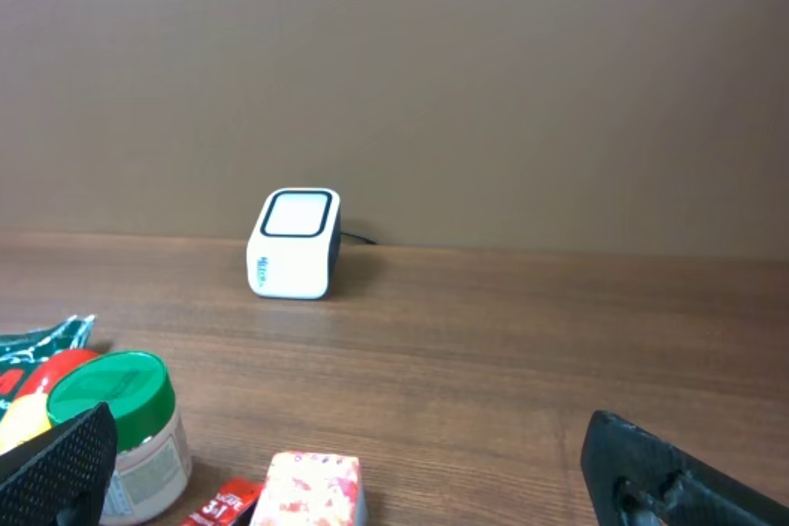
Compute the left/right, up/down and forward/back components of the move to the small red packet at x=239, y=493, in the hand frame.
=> Roughly 67 millimetres left, 179 millimetres down and 132 millimetres forward.
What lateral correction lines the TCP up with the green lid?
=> 133 millimetres left, more or less.
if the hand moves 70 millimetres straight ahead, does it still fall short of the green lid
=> Yes
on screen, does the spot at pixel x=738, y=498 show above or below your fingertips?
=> In the image, the spot at pixel x=738, y=498 is below the fingertips.
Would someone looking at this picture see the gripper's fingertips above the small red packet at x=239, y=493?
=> Yes.
